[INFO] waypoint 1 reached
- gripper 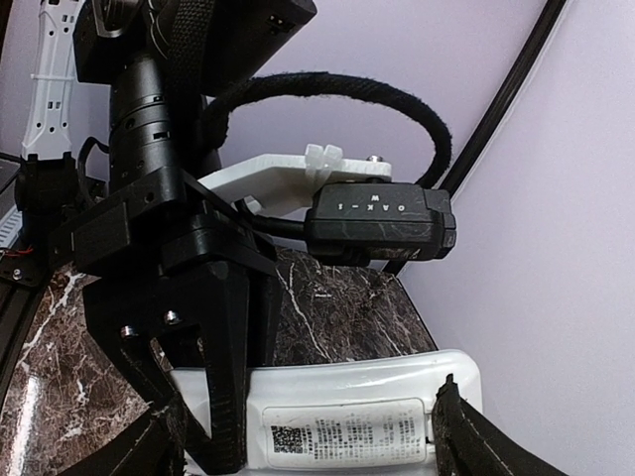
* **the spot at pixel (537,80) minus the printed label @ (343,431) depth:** 49.1 centimeters
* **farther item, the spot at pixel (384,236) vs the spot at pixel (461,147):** the spot at pixel (461,147)
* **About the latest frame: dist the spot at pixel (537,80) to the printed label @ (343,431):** 82.6 centimeters
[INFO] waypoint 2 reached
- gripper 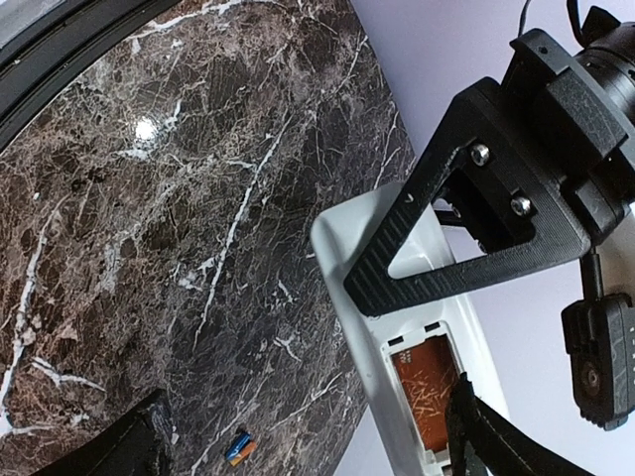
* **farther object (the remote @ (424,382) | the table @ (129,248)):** the table
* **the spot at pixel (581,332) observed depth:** 9.9 centimeters
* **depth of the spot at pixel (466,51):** 47.9 centimeters
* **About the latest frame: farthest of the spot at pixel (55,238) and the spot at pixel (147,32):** the spot at pixel (147,32)
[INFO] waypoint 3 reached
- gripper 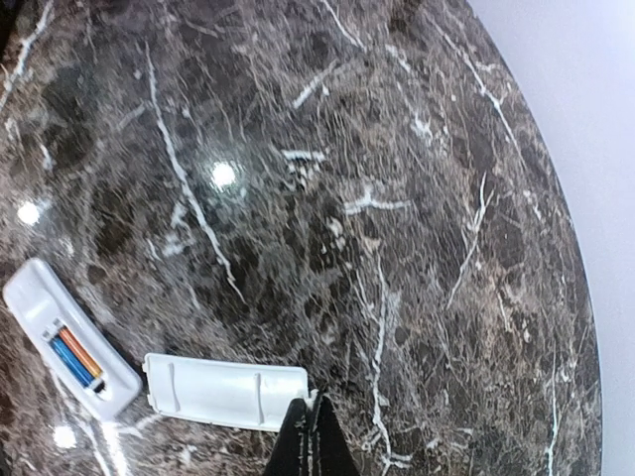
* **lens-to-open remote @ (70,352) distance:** 19.2 centimeters
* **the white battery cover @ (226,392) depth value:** 9.6 centimeters
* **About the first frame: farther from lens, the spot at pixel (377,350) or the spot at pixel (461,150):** the spot at pixel (461,150)
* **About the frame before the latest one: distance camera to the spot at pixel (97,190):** 22.6 centimeters
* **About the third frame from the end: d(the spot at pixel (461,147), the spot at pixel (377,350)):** 51.5 centimeters
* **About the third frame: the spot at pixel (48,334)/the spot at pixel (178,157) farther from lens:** the spot at pixel (178,157)
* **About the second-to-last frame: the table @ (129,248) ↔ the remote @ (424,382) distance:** 23.9 centimeters
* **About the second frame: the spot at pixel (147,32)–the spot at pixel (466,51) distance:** 50.1 centimeters
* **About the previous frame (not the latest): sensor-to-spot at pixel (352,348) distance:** 11.8 centimeters
